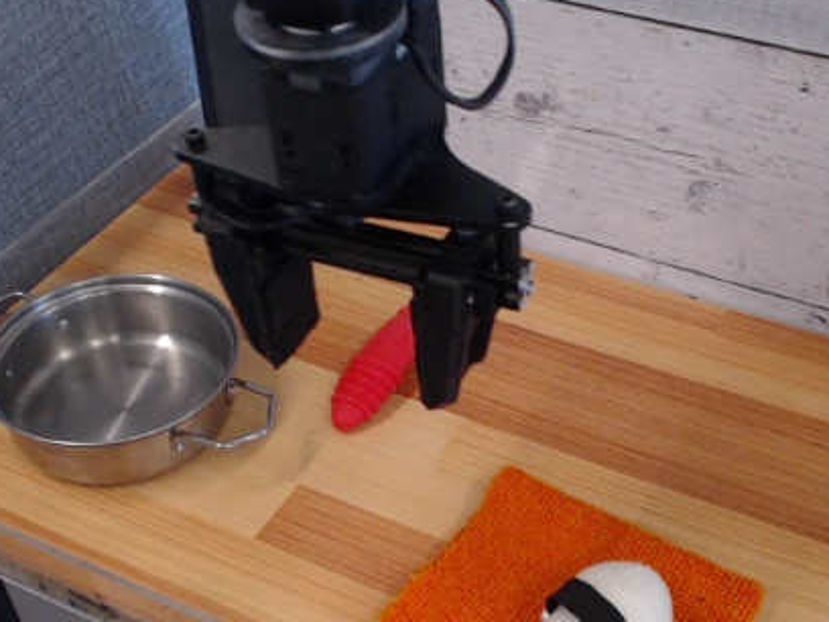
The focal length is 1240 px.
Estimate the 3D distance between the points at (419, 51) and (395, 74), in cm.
1.3
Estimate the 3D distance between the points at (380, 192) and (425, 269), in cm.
2.3
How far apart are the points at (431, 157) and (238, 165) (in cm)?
5.1
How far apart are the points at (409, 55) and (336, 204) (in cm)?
4.1
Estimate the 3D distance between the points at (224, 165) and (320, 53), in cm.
6.1
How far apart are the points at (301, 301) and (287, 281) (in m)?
0.01
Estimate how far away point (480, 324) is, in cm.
35.1
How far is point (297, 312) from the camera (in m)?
0.37
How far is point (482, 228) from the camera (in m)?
0.30
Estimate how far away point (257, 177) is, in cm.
32.3
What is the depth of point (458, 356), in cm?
33.1
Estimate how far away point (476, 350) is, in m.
0.36
